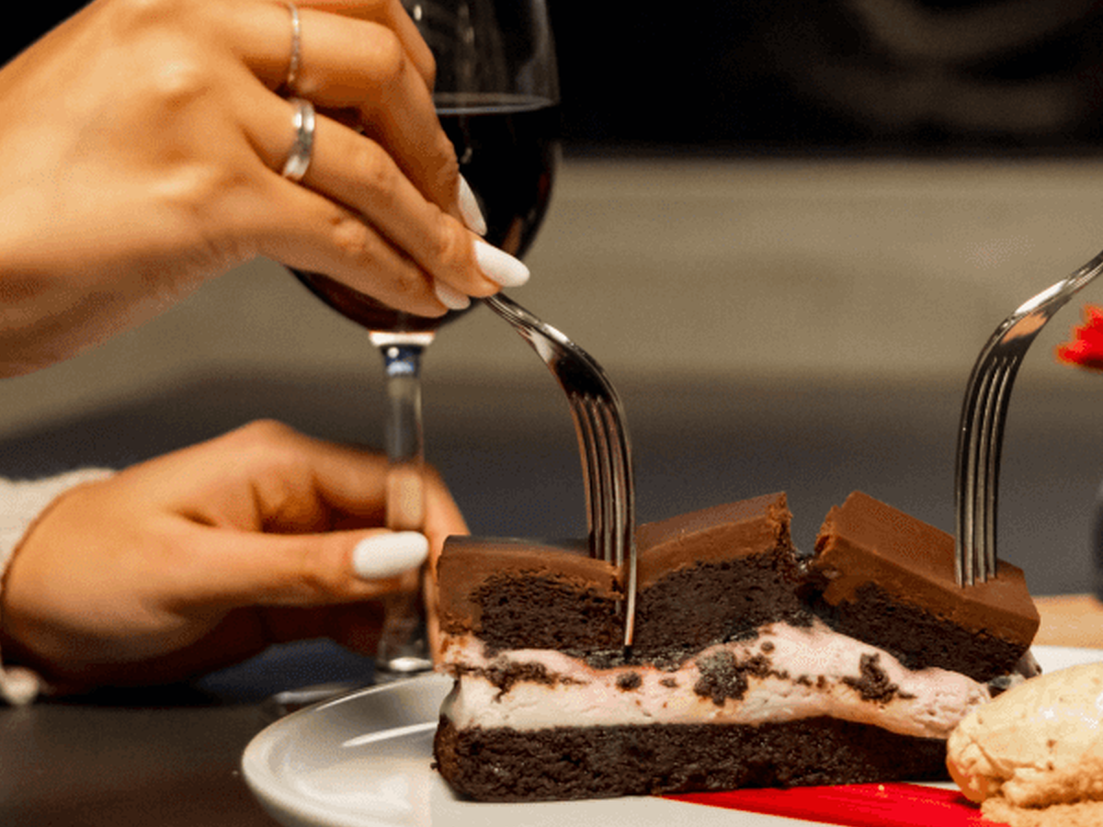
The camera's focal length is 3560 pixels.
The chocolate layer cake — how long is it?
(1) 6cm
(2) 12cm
2
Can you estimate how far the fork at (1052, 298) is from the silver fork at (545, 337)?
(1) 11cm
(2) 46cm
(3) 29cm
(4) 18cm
1
